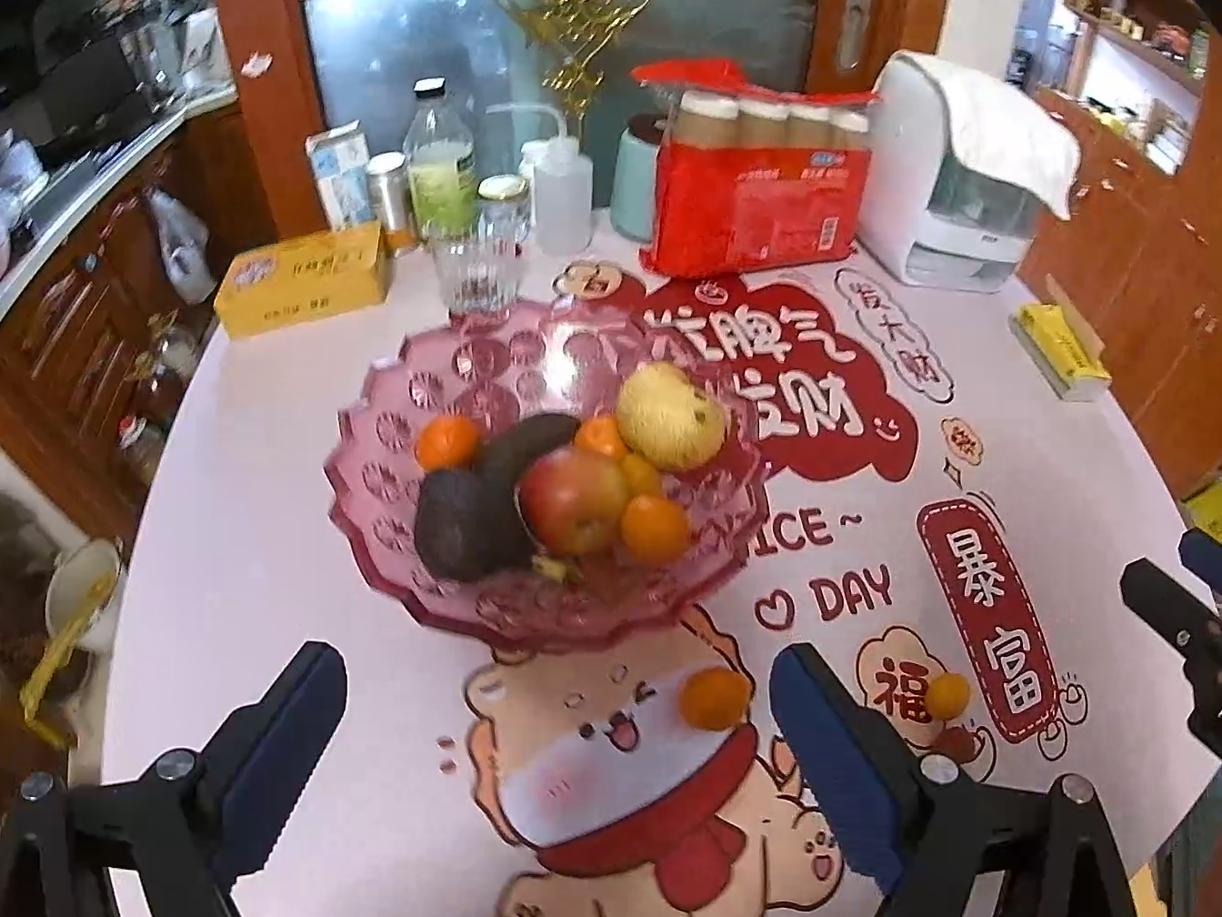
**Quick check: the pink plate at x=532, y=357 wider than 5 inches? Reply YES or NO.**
YES

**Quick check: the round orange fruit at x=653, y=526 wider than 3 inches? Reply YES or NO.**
NO

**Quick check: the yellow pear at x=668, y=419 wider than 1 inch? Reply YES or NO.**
YES

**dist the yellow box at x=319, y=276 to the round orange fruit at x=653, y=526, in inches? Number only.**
16.3

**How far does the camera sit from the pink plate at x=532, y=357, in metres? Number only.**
0.427

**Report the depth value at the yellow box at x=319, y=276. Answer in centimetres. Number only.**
49.2

